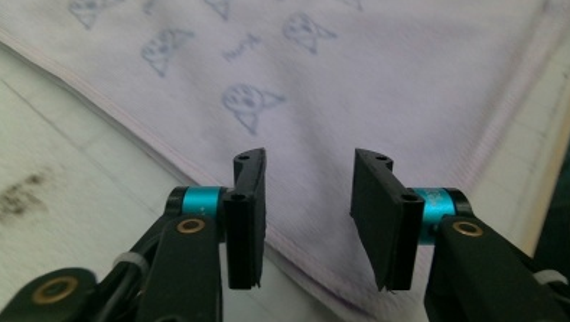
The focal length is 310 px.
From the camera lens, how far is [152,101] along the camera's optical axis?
0.154 m

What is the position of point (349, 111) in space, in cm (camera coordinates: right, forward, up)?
(3.2, 15.5, 2.4)

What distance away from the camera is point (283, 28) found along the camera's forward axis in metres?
0.183

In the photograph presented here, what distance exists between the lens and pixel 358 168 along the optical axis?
0.098 m

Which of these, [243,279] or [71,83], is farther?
[71,83]

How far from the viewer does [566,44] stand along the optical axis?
19.0 centimetres

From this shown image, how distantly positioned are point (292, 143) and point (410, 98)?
68 mm

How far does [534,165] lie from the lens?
14.3 cm

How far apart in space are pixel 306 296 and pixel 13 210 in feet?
0.394

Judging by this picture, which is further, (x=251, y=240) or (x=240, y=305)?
(x=240, y=305)

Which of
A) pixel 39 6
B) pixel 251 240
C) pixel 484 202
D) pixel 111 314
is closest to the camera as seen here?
pixel 111 314

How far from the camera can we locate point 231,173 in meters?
0.134

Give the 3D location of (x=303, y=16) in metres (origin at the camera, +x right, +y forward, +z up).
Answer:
(0.011, 0.188, 0.087)

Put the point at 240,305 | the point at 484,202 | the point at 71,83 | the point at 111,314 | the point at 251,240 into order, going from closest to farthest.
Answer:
the point at 111,314 < the point at 251,240 < the point at 240,305 < the point at 484,202 < the point at 71,83

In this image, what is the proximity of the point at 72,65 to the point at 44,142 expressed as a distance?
0.166 feet

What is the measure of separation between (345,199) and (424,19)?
0.134 metres

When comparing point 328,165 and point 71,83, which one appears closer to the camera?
point 328,165

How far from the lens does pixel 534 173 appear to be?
0.140 metres

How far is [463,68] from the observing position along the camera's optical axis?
175 mm

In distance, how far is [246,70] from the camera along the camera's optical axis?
16.8cm

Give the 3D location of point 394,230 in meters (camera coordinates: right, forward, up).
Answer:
(0.025, 0.072, -0.016)

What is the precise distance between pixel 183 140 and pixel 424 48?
0.472ft

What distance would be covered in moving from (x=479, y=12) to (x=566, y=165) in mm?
112
